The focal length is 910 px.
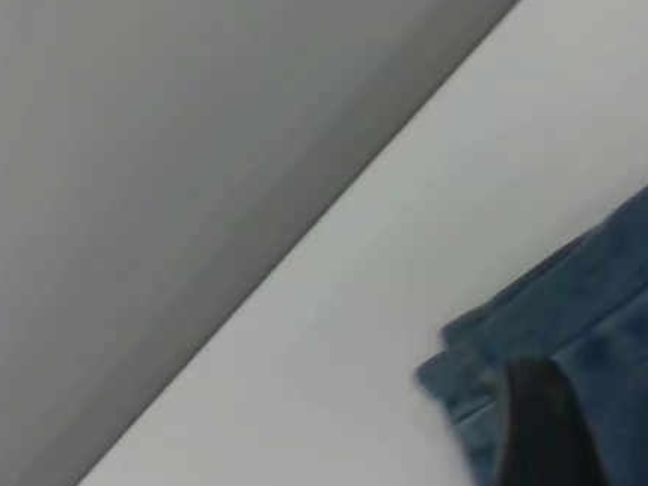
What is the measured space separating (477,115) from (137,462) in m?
0.160

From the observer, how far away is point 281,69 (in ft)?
0.952

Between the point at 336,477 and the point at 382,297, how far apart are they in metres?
0.053

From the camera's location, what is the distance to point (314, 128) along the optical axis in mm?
298

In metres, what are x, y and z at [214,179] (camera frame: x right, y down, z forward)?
(-0.036, -0.021, 0.303)

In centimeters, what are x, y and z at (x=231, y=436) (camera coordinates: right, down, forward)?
(-2.9, 6.0, 28.8)

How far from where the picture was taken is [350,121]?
0.976 ft

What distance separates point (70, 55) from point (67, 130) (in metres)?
0.025

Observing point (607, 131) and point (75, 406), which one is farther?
point (75, 406)

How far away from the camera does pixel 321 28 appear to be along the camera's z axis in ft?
0.936

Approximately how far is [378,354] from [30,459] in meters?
0.154

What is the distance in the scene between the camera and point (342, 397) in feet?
0.876

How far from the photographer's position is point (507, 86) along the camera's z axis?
0.844 feet

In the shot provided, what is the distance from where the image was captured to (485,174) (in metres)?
0.254

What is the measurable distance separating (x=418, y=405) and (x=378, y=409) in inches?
0.51

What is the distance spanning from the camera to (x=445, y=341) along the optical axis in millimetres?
251

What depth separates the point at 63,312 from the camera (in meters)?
0.320

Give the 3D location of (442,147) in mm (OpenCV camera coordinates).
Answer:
(35, -28, 266)

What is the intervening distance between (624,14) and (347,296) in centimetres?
11.2

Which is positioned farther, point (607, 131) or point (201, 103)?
point (201, 103)

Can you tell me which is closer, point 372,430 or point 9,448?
point 372,430
